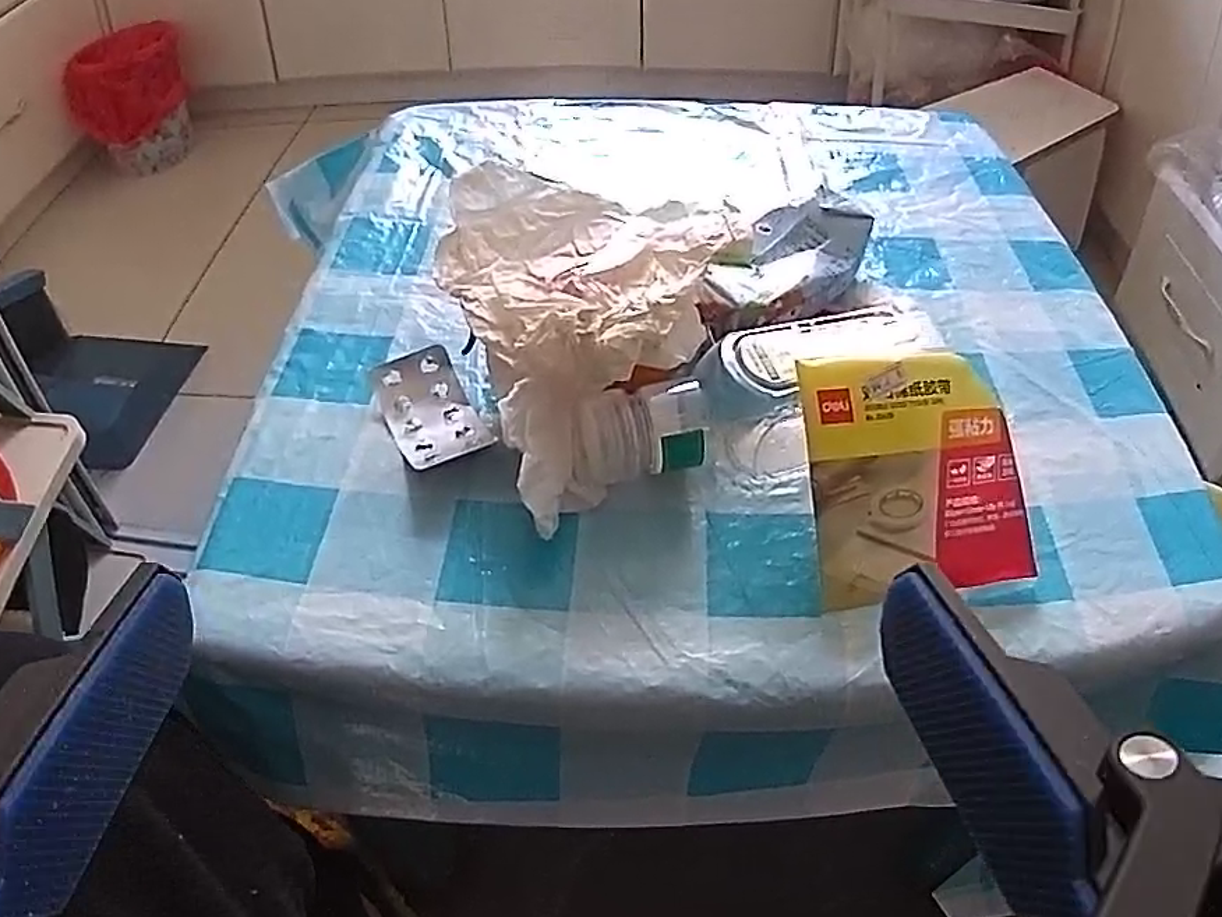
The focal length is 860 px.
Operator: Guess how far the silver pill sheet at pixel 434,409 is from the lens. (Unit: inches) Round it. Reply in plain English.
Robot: From where the picture was taken, the silver pill sheet at pixel 434,409 is about 17 in away.
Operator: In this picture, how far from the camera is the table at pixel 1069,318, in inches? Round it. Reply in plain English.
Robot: The camera sees the table at pixel 1069,318 at a depth of 18 in.
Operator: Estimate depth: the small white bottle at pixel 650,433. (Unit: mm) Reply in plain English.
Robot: From where the picture was taken, the small white bottle at pixel 650,433 is about 360 mm away.
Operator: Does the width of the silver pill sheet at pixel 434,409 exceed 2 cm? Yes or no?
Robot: yes
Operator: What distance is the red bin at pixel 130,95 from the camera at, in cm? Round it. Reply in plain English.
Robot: The camera is separated from the red bin at pixel 130,95 by 146 cm.
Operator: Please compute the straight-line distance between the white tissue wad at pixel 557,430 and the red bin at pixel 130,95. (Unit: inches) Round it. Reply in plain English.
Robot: As the crow flies, the white tissue wad at pixel 557,430 to the red bin at pixel 130,95 is 56 in.
